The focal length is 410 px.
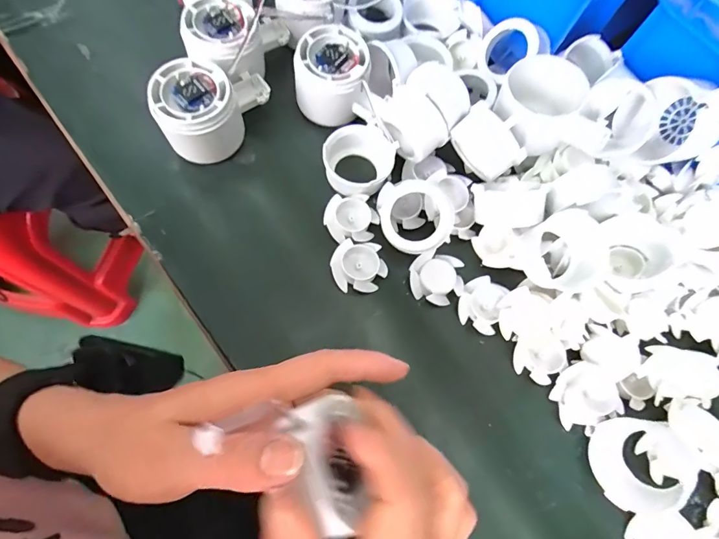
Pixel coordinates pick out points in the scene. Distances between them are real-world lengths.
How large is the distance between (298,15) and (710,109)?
1.007 ft

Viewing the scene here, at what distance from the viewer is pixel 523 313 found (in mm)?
286

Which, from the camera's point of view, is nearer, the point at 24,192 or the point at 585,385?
the point at 585,385

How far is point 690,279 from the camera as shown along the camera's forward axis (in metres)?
0.311

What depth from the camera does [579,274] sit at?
0.937 feet

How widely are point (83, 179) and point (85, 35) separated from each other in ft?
0.742

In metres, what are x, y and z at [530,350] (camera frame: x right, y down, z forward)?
(0.122, 0.058, 0.289)

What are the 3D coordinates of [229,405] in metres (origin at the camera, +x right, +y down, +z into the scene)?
(-0.059, 0.061, 0.184)

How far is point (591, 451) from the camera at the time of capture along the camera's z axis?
273 millimetres

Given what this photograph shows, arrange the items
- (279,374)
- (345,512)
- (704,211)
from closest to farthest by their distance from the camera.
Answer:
(345,512), (279,374), (704,211)

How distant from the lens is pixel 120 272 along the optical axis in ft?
2.824

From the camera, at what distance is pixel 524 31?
0.321 meters

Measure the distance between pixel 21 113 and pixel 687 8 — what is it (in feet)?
2.153

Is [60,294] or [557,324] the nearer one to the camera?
[557,324]

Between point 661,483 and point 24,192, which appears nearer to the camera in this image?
point 661,483

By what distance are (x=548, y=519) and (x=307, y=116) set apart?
34.9 cm

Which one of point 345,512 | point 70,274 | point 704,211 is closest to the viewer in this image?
point 345,512

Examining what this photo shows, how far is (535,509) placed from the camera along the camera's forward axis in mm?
268

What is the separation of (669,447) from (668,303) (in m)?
0.106

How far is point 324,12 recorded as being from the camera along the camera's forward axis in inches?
12.86

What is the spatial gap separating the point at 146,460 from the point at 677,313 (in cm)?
36.1

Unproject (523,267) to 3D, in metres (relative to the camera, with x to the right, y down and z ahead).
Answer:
(0.123, -0.001, 0.305)

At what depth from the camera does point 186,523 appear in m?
0.368
